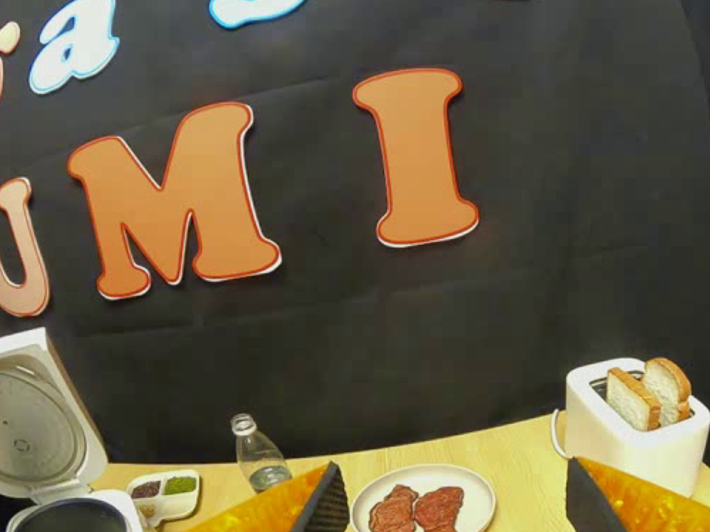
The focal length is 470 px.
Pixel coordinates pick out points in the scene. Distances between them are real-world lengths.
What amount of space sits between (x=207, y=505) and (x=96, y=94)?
809mm

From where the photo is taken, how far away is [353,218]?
719 millimetres

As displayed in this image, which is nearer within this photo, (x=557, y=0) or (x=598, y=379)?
(x=598, y=379)

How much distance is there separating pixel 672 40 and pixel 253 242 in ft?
2.846

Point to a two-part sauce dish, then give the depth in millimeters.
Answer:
(167, 490), 678 millimeters

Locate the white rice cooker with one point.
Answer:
(61, 525)

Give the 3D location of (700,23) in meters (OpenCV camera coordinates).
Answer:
(0.626, -0.543, 0.570)

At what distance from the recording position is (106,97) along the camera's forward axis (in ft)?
2.225

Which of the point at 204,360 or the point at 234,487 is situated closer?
the point at 234,487

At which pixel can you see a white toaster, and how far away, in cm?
(639,428), 39.3 cm

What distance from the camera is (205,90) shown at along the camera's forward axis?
2.232 ft

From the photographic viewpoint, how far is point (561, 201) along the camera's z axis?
689 mm

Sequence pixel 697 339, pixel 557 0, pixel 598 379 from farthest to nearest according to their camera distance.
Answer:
pixel 697 339 → pixel 557 0 → pixel 598 379

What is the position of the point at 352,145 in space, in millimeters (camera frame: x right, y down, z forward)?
(-9, -211, 694)

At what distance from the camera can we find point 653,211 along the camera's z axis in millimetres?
679

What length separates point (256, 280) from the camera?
750 mm

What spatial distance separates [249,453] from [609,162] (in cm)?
75.3

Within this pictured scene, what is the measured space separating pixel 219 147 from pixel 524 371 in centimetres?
67.9

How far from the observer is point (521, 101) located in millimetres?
659

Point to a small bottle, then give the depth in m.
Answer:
(258, 453), 0.557 m

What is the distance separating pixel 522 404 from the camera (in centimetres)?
77.5
